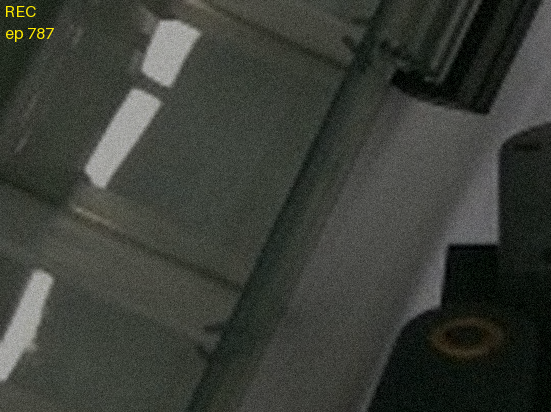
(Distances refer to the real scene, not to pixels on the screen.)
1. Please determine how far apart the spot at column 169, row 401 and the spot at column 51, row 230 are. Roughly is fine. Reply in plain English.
About 4cm, straight-line.
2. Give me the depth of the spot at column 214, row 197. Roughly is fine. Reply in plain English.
That's 17cm.
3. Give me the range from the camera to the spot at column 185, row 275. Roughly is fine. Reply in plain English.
It's roughly 17cm from the lens.
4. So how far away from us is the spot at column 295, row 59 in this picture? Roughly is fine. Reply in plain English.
Somewhere near 17cm.
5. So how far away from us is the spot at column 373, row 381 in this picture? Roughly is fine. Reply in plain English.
About 17cm from the camera.
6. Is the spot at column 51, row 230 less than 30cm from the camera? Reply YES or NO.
YES
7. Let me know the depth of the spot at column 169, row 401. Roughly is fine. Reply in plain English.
About 18cm from the camera.
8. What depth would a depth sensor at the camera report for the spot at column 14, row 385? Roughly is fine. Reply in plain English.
It's about 18cm away.
